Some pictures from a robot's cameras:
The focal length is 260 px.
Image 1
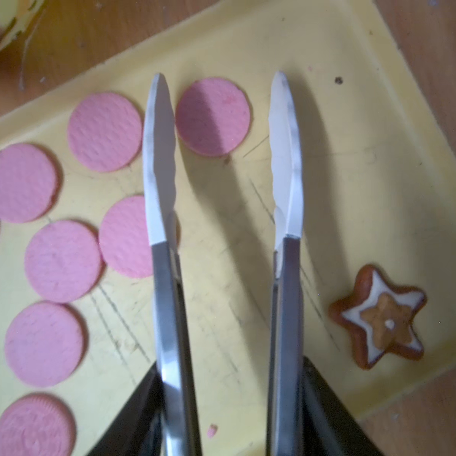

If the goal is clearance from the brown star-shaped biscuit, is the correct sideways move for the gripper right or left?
left
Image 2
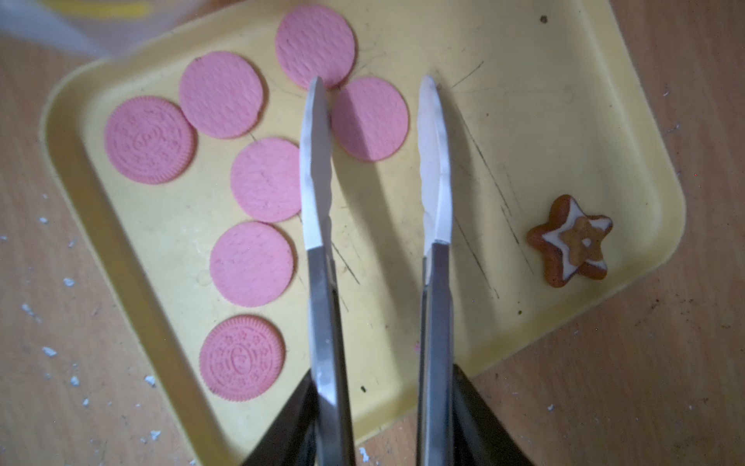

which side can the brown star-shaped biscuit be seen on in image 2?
right
